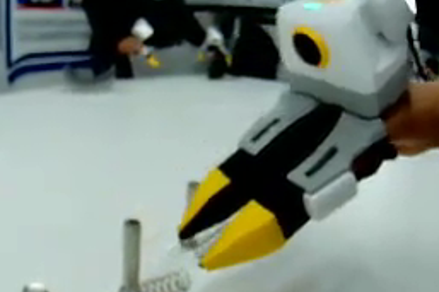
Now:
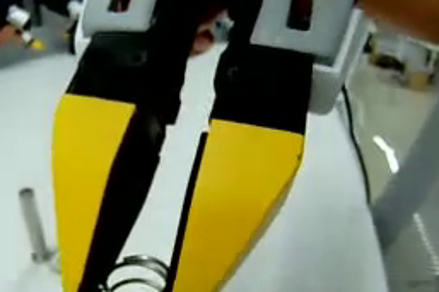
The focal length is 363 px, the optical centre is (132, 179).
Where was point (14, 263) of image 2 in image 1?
[167, 242]
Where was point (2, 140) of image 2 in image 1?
[149, 143]
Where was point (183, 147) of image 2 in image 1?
hidden
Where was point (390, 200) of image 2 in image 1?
out of view
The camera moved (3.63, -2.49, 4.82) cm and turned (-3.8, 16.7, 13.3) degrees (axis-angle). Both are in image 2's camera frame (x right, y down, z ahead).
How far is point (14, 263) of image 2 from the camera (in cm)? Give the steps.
Match in image 1: (167, 242)
Lens distortion: too large to triangulate
Estimated depth ≈ 26.0 cm
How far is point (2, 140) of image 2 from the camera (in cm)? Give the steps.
Match in image 1: (149, 143)
Lens distortion: too large to triangulate
Estimated depth ≈ 52.1 cm
